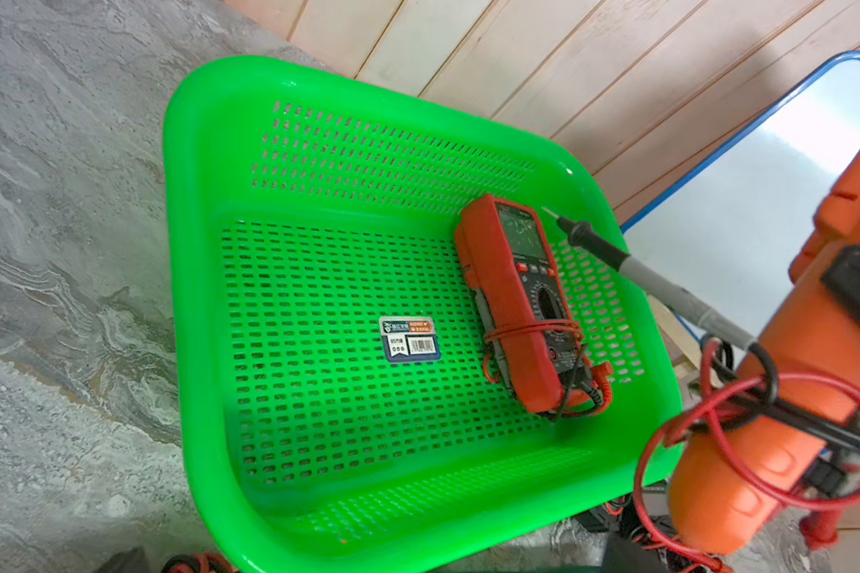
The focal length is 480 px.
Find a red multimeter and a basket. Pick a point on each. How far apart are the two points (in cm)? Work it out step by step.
Red multimeter: at (551, 377), depth ≈ 34.9 cm
Basket: at (366, 469), depth ≈ 31.7 cm
Gap in the image plane ≈ 14.4 cm
Depth gap = 34.9 - 31.7 = 3.2 cm
Straight-line distance = √(gap in the image plane² + depth gap²) = √(14.4² + 3.2²) = 14.8 cm
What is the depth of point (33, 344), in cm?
24.9
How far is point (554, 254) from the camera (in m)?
0.430
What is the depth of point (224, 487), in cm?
18.4
